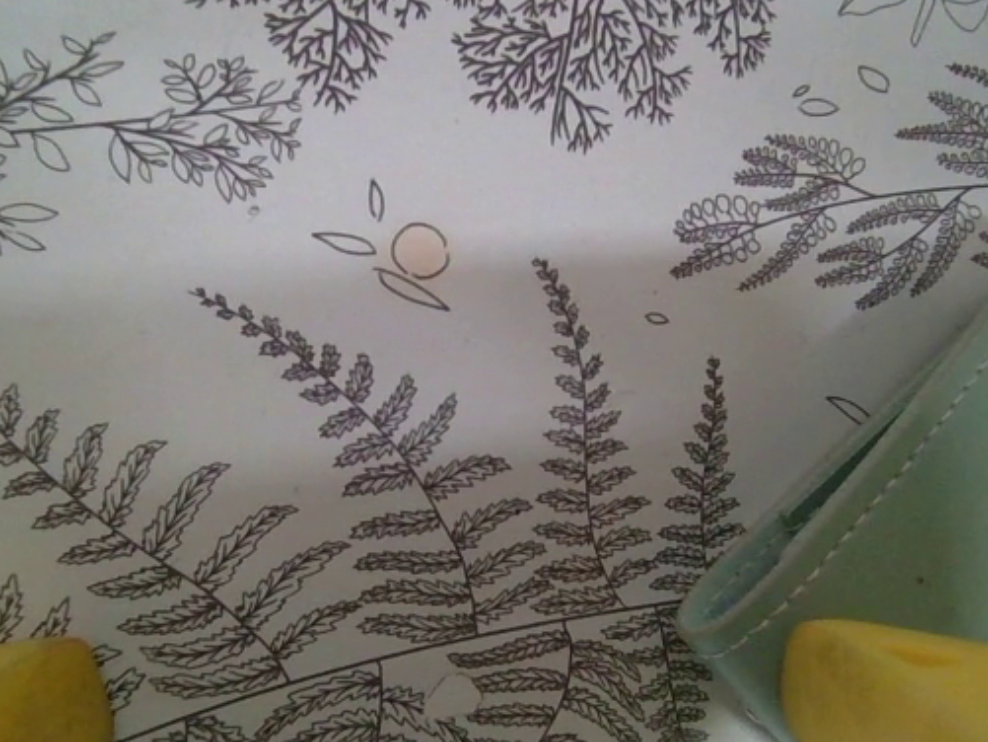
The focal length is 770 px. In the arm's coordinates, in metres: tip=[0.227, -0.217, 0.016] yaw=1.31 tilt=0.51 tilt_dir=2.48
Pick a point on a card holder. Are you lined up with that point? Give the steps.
Card holder: at (933, 525)
Spot straight below the gripper: (450, 635)
Gap right in the picture ≈ 0.058 m
Gap up in the picture ≈ 0.015 m
Picture right, in the arm's axes = (cos(yaw), sin(yaw)) = (cos(1.31), sin(1.31)) = (0.258, 0.966)
Picture up, in the arm's axes = (-sin(yaw), cos(yaw)) = (-0.966, 0.258)
Move = gap right × picture right + gap up × picture up = 0.058 × (0.258, 0.966) + 0.015 × (-0.966, 0.258) = (0.000, 0.060) m
Target = tip + move = (0.227, -0.217) + (0.000, 0.060) = (0.227, -0.157) m
Distance to move = √(0.000² + 0.060²) = 0.060 m
Lined up (within 0.02 m)? 0.060 ≥ 0.02, so no
